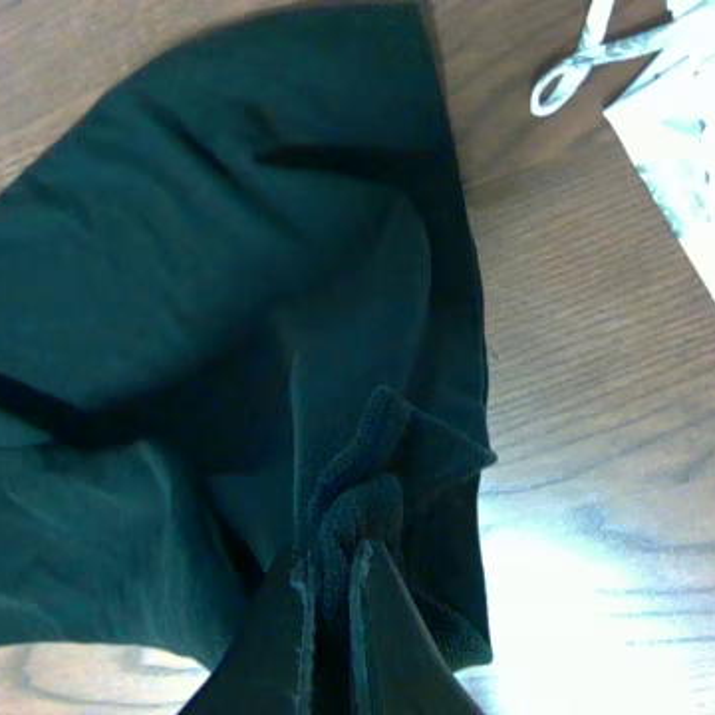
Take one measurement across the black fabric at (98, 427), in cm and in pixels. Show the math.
True size: about 33.1 cm
Opposite edges: (98, 104), (98, 640)
Apparent size = 640 - 104 = 536 px
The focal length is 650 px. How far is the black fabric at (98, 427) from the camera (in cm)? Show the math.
Distance from the camera = focal length * true size / apparent size = 650 * 33.1 / 536 = 40.1 cm
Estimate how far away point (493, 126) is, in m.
0.333
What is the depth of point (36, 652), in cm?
45.3
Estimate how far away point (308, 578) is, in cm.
8.4
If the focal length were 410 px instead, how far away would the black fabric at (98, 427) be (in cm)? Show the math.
Distance from the camera = focal length * true size / apparent size = 410 * 33.1 / 536 = 25.3 cm
